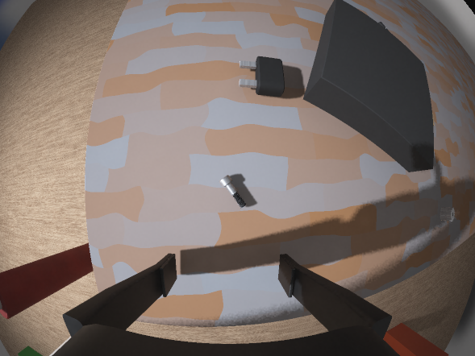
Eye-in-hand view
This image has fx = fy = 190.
The gripper is lined up with the bolt once it moves 0.4 cm right and 6.2 cm up.
To bring the fingertips to the point at x=368, y=182, the gripper must move 14.3 cm right, 7.1 cm up and 1.3 cm forward.
On the wrist cam picture, the box @ x=373, y=86 is away from where the fingers aim, vertically, by 15.6 cm up.
Pointing the fingers straight at the plug calls for a shift of 3.2 cm right and 15.7 cm up.
To be in line with the box @ x=373, y=86, the fingertips should slide 13.2 cm right.
Measured against the claw, the point at x=327, y=242 lies right.
In this image, the point at x=372, y=245 sits on the gripper's right.
